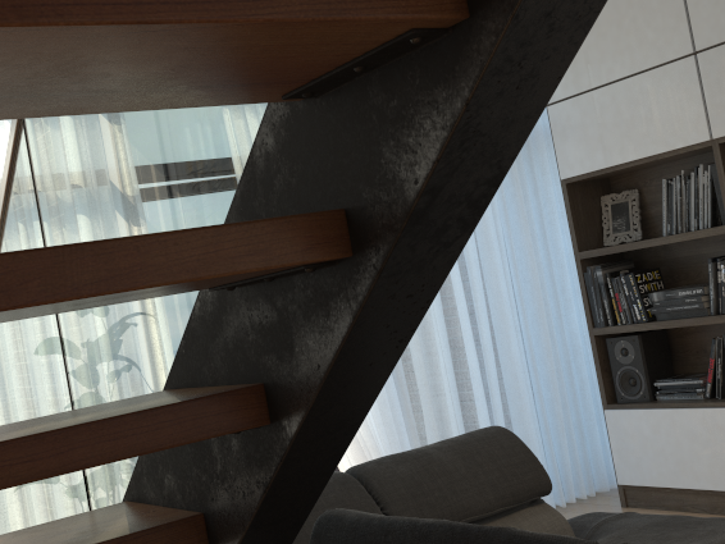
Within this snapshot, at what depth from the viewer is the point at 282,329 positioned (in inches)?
51.9

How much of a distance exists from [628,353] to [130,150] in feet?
14.0

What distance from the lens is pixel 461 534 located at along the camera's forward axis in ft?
4.71

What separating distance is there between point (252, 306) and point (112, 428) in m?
0.22

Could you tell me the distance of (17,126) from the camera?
2.19 m

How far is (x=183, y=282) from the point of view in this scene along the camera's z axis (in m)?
1.07

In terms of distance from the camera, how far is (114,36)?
32.3 inches

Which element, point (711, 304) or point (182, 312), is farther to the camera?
point (711, 304)

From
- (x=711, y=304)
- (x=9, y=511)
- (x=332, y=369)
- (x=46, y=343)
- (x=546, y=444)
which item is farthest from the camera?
(x=546, y=444)

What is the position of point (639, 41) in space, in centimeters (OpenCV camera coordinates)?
(128, -106, 518)

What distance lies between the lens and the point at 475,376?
571 cm

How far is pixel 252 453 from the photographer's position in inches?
56.3

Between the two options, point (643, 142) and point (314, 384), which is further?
point (643, 142)

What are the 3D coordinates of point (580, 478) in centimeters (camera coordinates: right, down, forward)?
(116, 110, 602)

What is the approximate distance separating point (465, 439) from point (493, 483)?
0.69ft

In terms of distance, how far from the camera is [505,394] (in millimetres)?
5935

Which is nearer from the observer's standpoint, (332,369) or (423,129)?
(423,129)

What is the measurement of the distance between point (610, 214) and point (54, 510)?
13.2 feet

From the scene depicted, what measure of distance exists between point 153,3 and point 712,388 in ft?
15.9

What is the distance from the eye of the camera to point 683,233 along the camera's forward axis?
5.15m

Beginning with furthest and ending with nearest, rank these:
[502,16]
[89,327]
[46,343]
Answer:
[46,343] → [89,327] → [502,16]

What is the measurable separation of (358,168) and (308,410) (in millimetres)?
311

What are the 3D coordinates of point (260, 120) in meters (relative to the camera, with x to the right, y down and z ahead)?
(-0.12, -0.18, 1.38)
